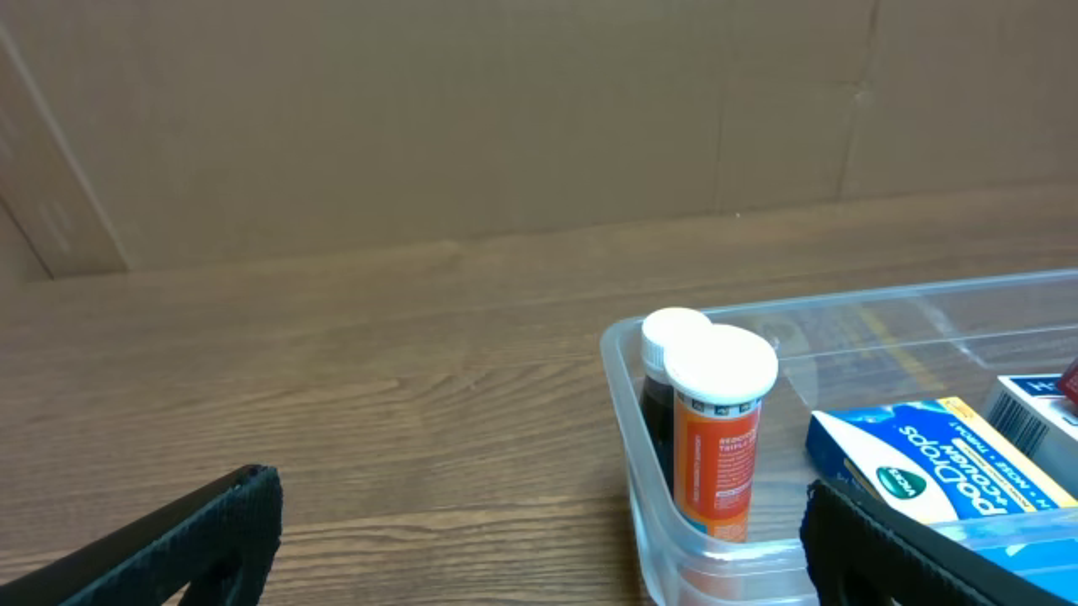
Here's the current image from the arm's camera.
Prompt: What is the depth value of the white cap located at [725, 362]?
(a) 242 millimetres
(b) 351 millimetres
(c) 114 millimetres
(d) 166 millimetres
Response: (d) 166 millimetres

Prompt: To grasp the white cap located at [725, 362], what opening width is needed?
(a) 32 millimetres
(b) 65 millimetres
Response: (a) 32 millimetres

Prompt: From where this photo was taken, how far away is the container located at [888, 345]?
(a) 281 millimetres
(b) 140 millimetres
Response: (a) 281 millimetres

